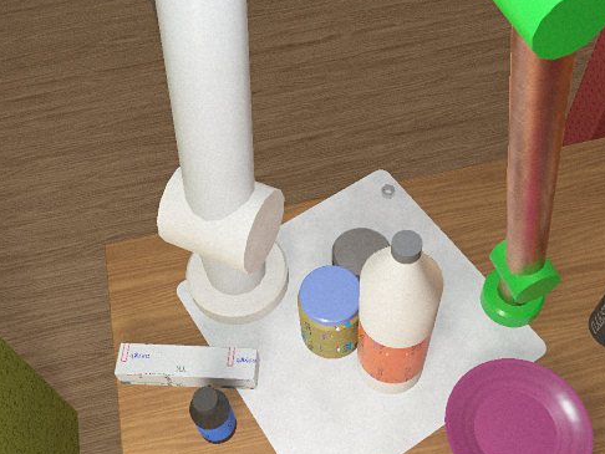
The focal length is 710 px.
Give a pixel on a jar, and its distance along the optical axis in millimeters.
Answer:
(329, 311), 869 millimeters

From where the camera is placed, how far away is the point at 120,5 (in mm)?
2363

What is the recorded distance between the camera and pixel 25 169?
2012mm

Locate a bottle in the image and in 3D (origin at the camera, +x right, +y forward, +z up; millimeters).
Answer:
[397, 314], at (97, 731, -89)

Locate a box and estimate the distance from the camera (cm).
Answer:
[188,366], 92.3 cm

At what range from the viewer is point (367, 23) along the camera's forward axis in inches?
88.87

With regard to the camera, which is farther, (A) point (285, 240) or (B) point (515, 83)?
(A) point (285, 240)

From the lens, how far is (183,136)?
0.745m

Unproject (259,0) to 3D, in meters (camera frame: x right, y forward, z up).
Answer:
(-0.141, 2.340, 0.743)

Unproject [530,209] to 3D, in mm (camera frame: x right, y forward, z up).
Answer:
(233, 731, 18)

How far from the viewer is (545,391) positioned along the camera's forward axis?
911 millimetres

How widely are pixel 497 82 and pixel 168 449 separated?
1.569 m

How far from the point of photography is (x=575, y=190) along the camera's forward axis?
3.559 ft

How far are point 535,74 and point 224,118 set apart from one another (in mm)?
309

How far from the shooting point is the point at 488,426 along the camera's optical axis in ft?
2.946

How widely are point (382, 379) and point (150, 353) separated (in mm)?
305

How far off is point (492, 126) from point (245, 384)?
1333 millimetres

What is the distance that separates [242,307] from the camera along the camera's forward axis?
3.178ft

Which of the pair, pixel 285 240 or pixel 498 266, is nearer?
pixel 498 266

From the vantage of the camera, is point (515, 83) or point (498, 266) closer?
point (515, 83)
